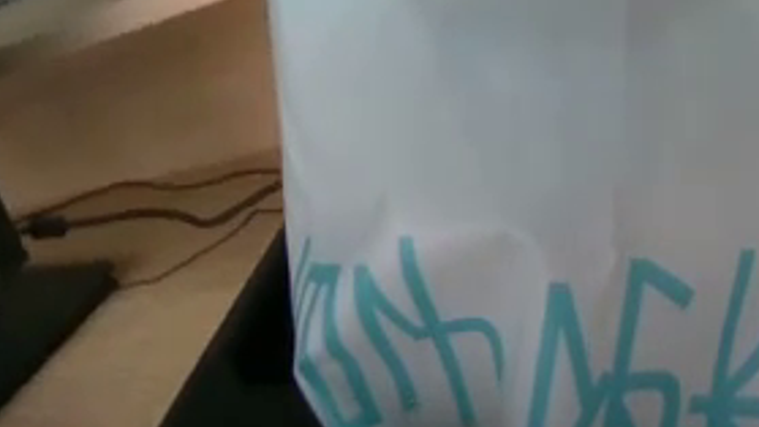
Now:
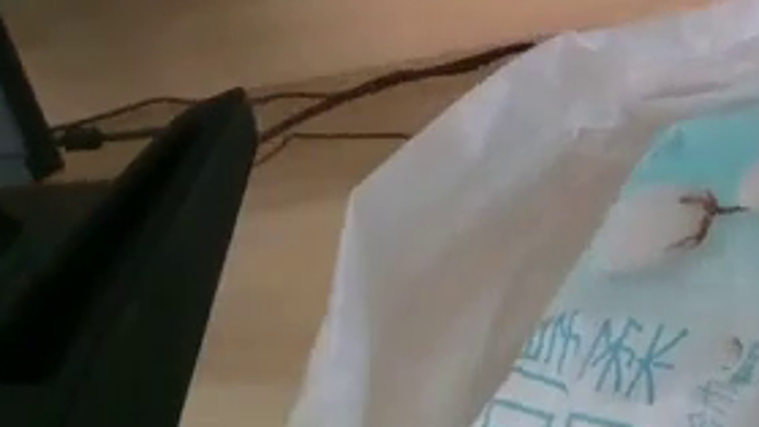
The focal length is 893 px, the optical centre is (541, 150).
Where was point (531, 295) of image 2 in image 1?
hidden
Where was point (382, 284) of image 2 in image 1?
hidden
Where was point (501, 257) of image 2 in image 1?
hidden
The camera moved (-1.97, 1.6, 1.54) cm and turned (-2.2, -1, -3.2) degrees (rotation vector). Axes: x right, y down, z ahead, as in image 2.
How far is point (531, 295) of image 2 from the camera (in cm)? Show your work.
Match in image 1: hidden, so can't triangulate
Depth: about 34.3 cm
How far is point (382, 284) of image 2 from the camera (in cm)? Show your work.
Match in image 1: hidden, so can't triangulate
Depth: about 28.2 cm
